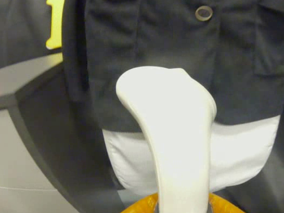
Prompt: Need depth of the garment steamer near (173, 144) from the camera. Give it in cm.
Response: That's 11.6 cm.

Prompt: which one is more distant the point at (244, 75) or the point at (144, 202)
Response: The point at (244, 75) is the farther one.

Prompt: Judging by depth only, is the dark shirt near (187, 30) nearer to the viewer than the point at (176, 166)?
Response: no

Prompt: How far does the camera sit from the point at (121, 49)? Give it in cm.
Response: Depth: 21.8 cm.

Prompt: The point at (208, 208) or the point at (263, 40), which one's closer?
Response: The closer one is the point at (208, 208).

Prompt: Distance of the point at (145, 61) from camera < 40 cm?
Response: yes

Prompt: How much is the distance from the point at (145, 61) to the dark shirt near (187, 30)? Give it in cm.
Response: Somewhere around 7.5 cm.

